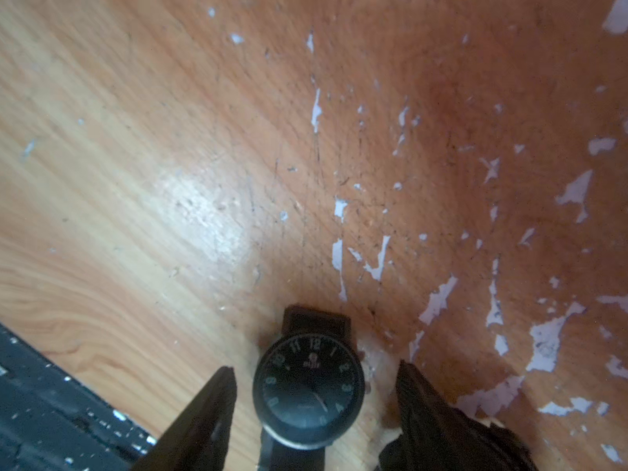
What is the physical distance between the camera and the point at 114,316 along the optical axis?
14.9cm

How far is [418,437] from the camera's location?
8.6cm

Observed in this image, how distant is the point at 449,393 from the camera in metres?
0.153

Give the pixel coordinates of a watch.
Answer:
[309,387]

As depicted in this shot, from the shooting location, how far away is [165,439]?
0.066m

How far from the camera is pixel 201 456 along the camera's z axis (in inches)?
3.01

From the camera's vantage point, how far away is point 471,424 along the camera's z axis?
0.148 metres

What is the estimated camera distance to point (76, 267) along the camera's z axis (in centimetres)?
14.1
